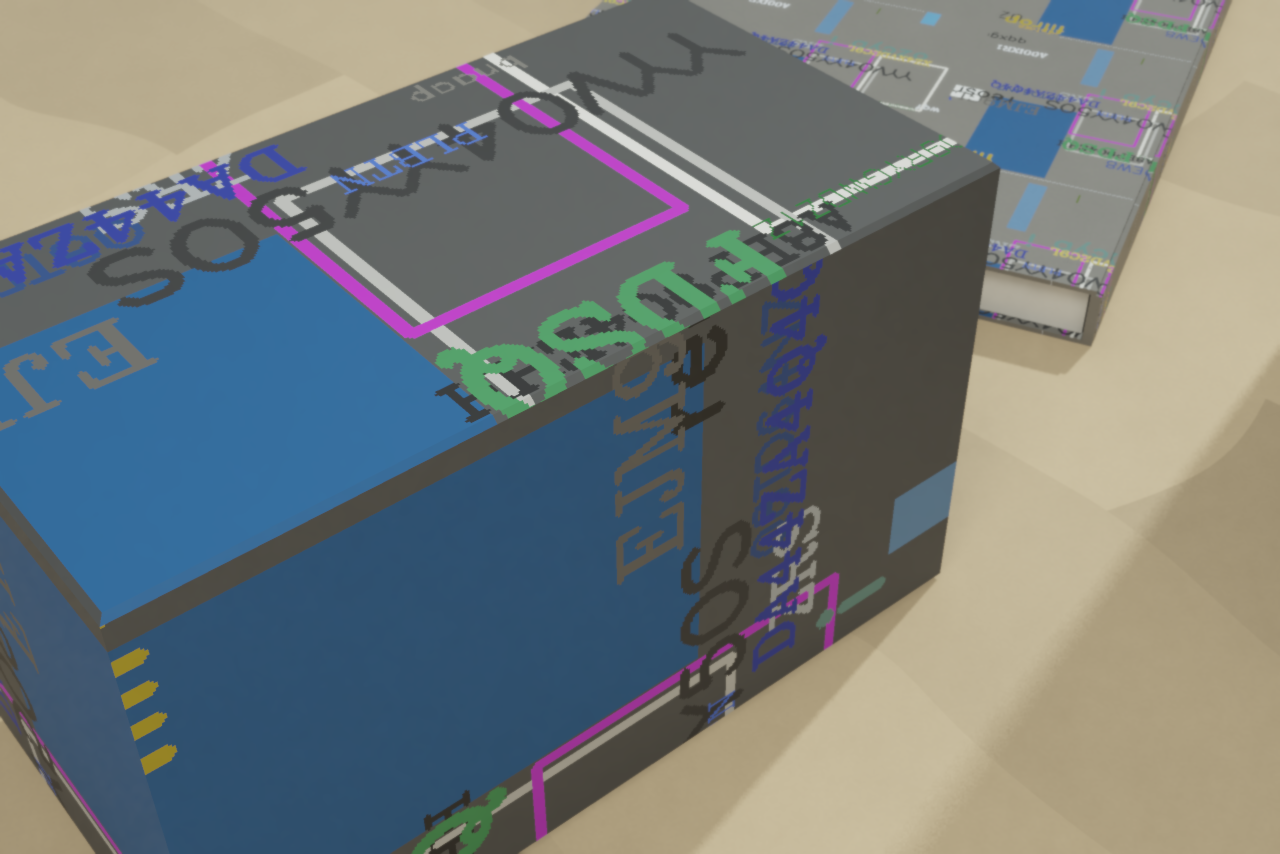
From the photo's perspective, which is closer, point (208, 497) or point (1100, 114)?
point (208, 497)

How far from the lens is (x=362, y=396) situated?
0.615 feet

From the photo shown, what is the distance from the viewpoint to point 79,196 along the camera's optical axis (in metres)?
0.36

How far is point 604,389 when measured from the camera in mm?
194

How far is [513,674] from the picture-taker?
21.0 centimetres

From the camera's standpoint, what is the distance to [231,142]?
37.8 centimetres

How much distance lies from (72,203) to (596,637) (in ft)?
0.64

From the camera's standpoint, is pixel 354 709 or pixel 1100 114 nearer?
pixel 354 709

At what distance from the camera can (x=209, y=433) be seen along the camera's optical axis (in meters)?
0.18

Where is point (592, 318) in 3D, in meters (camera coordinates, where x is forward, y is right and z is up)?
(0.198, -0.006, 0.013)

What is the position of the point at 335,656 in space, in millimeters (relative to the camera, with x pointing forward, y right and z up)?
(187, -33, -25)

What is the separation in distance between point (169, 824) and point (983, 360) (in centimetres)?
18.3

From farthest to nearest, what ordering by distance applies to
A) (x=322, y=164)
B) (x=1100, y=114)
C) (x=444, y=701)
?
(x=1100, y=114), (x=322, y=164), (x=444, y=701)

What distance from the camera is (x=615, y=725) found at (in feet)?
0.76

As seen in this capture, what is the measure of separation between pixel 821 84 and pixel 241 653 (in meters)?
0.12

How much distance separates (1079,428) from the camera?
0.30 meters

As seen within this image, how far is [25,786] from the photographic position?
243 mm

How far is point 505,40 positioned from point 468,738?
242 millimetres

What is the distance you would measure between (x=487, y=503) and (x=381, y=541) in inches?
0.55

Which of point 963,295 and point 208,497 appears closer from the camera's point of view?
point 208,497

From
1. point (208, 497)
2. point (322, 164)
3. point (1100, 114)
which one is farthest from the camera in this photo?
point (1100, 114)

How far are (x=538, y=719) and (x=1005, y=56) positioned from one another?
221 mm

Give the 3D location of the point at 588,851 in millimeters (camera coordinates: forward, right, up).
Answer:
(234, -7, -58)
